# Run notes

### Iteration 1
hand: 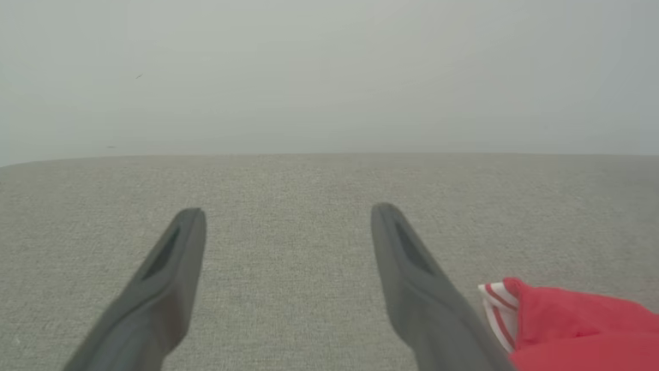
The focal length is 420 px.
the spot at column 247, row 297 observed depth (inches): 11
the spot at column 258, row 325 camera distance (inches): 10
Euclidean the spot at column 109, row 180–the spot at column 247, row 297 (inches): 9

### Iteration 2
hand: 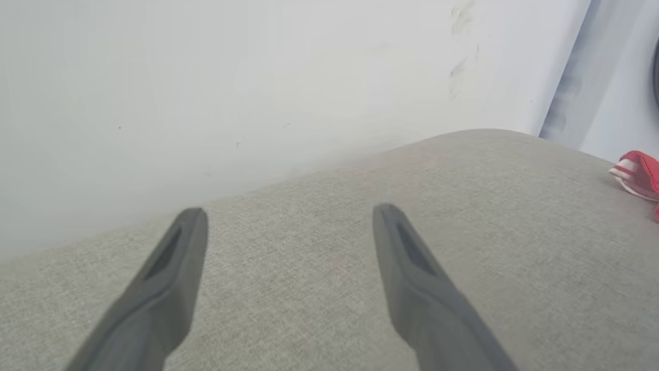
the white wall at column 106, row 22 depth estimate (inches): 13
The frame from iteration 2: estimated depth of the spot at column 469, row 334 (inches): 3
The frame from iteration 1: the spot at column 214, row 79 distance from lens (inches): 24
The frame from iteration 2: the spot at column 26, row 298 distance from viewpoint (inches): 8
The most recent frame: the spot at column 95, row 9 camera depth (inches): 13
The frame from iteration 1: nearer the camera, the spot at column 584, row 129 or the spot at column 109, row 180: spot at column 109, row 180
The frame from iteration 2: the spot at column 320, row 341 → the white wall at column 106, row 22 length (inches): 12
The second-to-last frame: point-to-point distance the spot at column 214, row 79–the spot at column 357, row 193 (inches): 13
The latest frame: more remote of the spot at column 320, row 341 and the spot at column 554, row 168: spot at column 554, row 168
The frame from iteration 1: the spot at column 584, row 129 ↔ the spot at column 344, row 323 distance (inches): 24
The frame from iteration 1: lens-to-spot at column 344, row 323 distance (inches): 11
